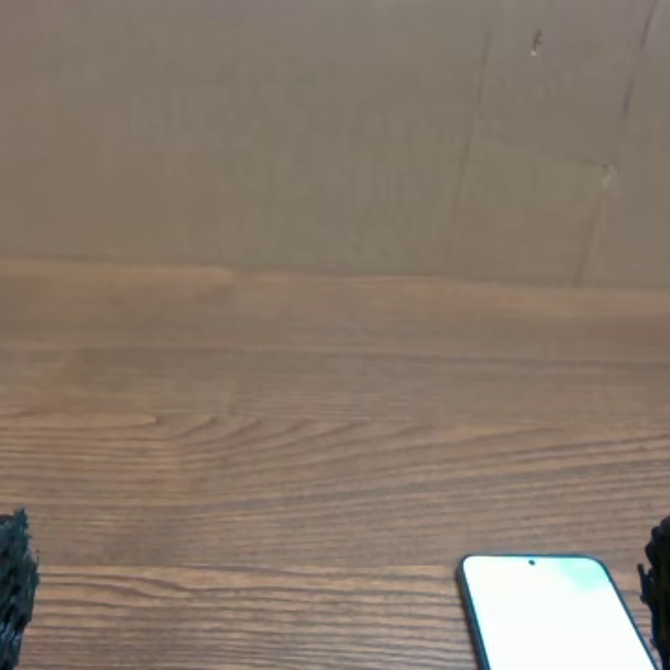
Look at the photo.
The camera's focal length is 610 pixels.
What is the remaining forward travel for the fingers to reach the phone at <548, 613>? Answer: around 4.9 in
Estimate the left/right move needed to align the gripper with the phone at <548, 613>. Answer: right by 4.2 in
